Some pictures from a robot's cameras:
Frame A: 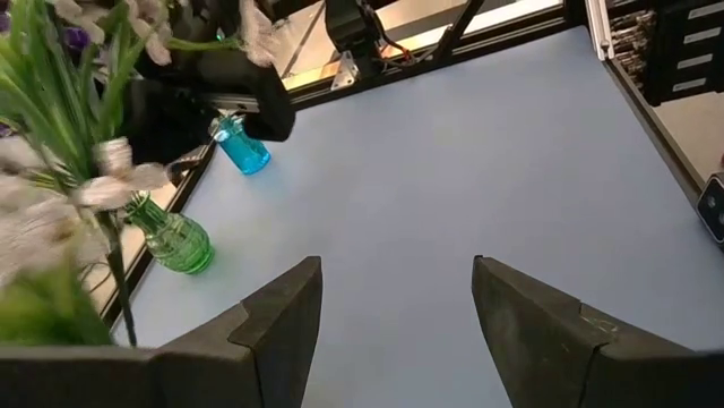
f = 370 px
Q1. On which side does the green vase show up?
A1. left

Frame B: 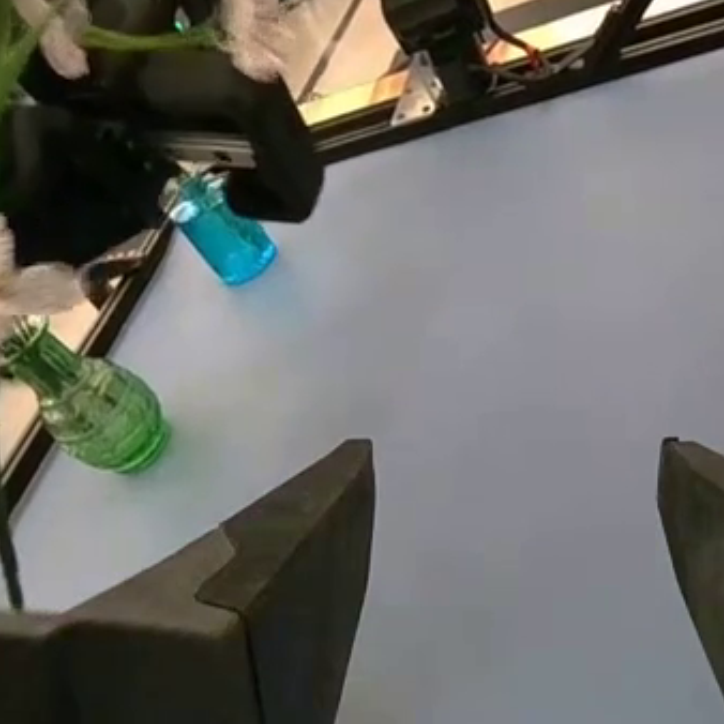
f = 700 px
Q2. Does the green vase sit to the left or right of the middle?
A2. left

